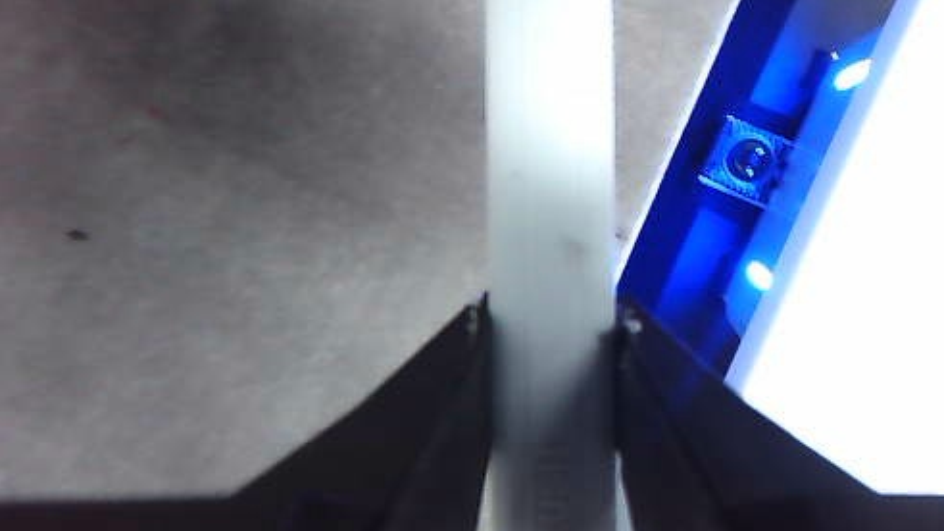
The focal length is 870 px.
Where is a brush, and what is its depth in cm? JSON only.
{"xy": [546, 72], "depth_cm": 11.7}
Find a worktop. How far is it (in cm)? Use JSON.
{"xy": [212, 72], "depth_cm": 26.4}
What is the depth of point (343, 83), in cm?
26.6
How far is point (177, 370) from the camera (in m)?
0.263
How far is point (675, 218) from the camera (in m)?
0.890
